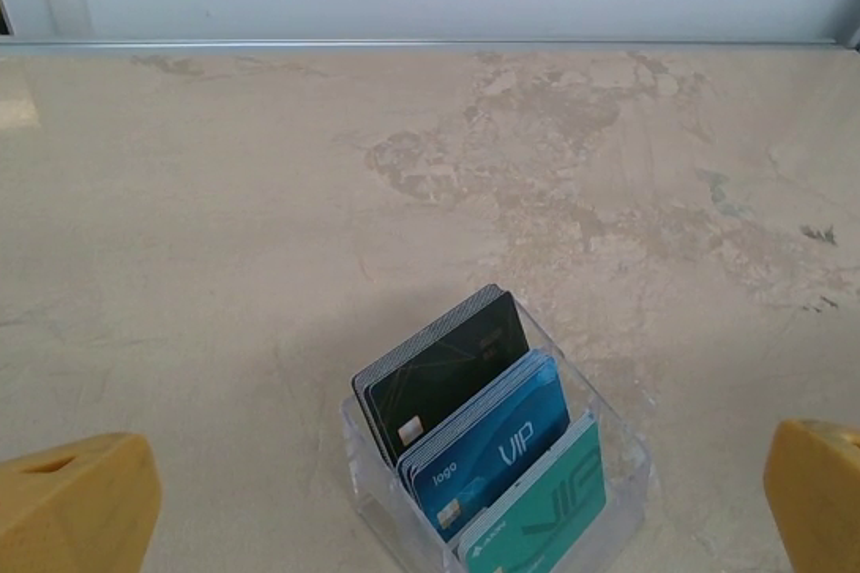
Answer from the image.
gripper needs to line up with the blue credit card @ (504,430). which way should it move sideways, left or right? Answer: right
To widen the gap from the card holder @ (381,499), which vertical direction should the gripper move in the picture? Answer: up
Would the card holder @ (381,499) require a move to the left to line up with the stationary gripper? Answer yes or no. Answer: no
